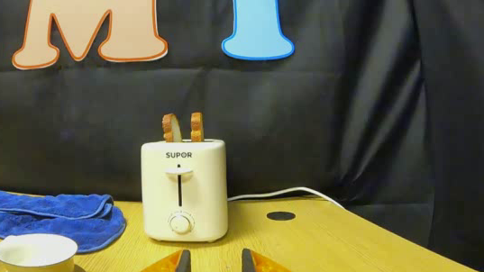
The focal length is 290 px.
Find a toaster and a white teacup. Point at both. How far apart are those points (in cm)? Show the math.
Toaster: at (185, 165), depth ≈ 40.3 cm
White teacup: at (36, 255), depth ≈ 22.5 cm
Gap across the image ≈ 16.5 cm
Depth gap = 40.3 − 22.5 = 17.8 cm
Straight-line distance = √(gap across the image² + depth gap²) = √(16.5² + 17.8²) = 24.3 cm
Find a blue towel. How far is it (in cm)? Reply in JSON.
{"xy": [4, 214], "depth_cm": 40.5}
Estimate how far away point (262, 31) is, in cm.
63.9
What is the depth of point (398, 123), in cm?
61.8
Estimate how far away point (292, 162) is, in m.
0.659
